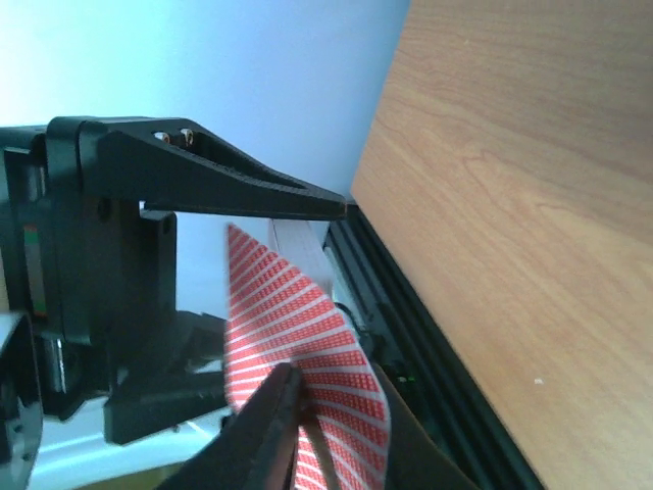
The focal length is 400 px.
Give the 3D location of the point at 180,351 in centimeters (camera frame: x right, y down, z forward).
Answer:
(-6.0, 4.4, 16.2)

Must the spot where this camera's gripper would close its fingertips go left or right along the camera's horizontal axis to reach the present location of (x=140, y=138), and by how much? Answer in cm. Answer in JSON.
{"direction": "left", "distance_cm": 5.3}

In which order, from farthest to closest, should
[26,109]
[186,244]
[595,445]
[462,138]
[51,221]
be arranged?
[186,244]
[26,109]
[462,138]
[595,445]
[51,221]

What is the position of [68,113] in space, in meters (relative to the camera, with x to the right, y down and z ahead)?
(-0.296, -0.149, 0.453)

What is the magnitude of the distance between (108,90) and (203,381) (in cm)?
42.9

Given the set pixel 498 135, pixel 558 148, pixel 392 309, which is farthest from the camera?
pixel 392 309

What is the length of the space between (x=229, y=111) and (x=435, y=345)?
362mm

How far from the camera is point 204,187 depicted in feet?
0.386

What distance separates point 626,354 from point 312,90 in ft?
1.392

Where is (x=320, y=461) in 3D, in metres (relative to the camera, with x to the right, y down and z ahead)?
(-0.001, 0.047, 0.086)

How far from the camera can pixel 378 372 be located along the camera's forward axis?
8.2cm

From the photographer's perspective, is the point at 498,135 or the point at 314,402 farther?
the point at 498,135

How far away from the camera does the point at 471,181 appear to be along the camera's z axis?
0.297 m

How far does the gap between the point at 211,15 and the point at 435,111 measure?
0.268m

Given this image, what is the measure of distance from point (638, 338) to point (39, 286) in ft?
0.778

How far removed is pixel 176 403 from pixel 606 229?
21.0 centimetres

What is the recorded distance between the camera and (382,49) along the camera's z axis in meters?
0.483

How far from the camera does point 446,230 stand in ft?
1.048

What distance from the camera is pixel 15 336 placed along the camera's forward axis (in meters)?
0.120

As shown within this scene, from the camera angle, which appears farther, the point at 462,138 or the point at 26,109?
the point at 26,109

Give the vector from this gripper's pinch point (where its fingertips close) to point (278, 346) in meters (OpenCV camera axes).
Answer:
(-0.014, -0.008, 0.007)

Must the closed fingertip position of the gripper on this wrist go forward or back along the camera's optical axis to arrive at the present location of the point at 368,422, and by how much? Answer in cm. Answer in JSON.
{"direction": "back", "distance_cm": 2.8}

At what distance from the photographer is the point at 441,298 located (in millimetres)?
318

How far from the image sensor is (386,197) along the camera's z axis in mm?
423

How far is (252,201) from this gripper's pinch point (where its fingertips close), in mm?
59

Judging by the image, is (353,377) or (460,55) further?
(460,55)

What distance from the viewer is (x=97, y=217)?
0.387 feet
